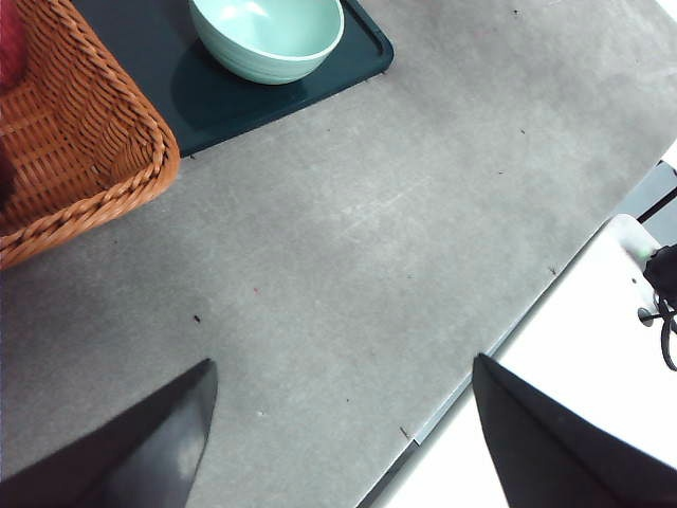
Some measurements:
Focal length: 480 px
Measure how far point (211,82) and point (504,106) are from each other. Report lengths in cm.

31.2 cm

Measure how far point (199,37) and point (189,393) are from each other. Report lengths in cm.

37.2 cm

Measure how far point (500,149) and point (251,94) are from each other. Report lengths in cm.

25.7 cm

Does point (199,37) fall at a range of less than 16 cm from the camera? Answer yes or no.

No

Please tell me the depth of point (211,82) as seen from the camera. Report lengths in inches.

15.1 in

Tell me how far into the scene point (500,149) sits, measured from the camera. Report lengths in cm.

49.2 cm

